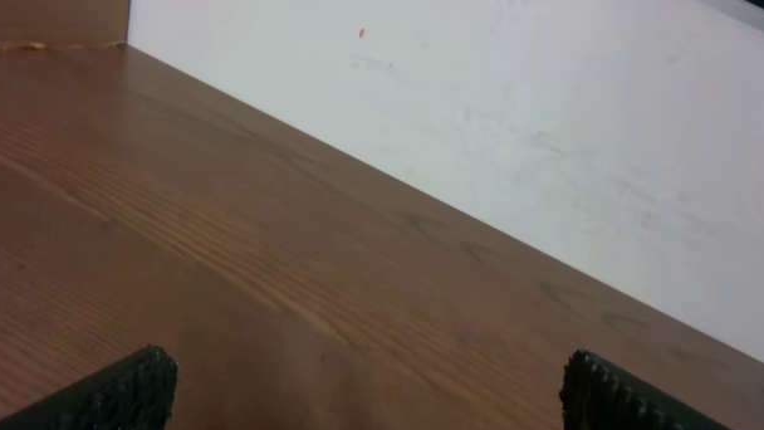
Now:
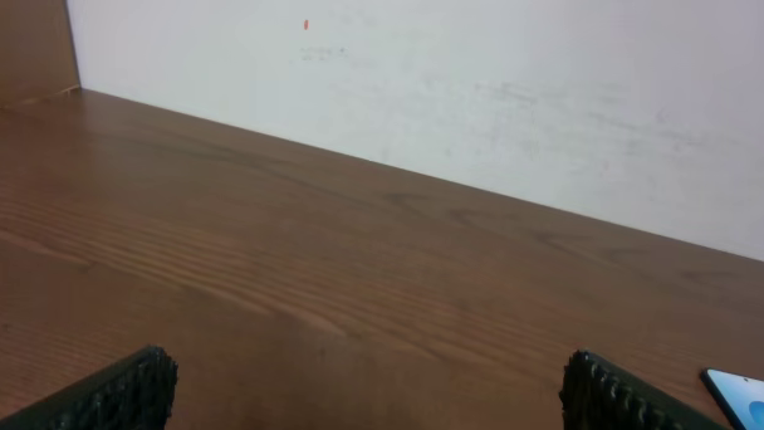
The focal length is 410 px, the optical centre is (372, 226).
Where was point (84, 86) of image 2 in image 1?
[130, 43]
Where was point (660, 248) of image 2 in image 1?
[655, 322]
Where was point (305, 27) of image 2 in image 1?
[361, 35]
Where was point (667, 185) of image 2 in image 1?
[674, 263]
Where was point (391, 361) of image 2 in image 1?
[387, 380]
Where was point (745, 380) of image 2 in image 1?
out of view
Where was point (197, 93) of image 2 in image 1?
[239, 75]
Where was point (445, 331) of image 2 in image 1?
[442, 361]
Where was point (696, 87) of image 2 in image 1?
[722, 176]
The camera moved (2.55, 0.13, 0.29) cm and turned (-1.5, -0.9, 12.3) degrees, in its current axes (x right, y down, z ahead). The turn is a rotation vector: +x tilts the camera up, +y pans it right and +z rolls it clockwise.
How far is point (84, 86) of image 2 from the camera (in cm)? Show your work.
Match in image 1: (130, 43)
Lens distortion: small
With the camera's turn undone = (130, 43) rotated by (1.5, 0.9, -12.3) degrees = (102, 87)
Disparity in x = 102 - 84 = 18 px
Pixels from centre = 102 - 372 = -270 px
Depth = (focal length · move right - pixels from centre · move ahead) / disparity = (410 · 2.55 - (-270) · 0.29) / 18 = (1045.5 - (-78.3)) / 18 = 1123.8 / 18 = 62.4 cm
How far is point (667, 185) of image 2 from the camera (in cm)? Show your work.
Match in image 1: (674, 263)
Lens distortion: small
With the camera's turn undone = (674, 263) rotated by (1.5, 0.9, -12.3) degrees = (684, 186)
Disparity in x = 684 - 667 = 17 px
Pixels from centre = 684 - 372 = 312 px
Depth = (focal length · move right - pixels from centre · move ahead) / disparity = (410 · 2.55 - 312 · 0.29) / 17 = (1045.5 - 90.48) / 17 = 955.02 / 17 = 56.2 cm
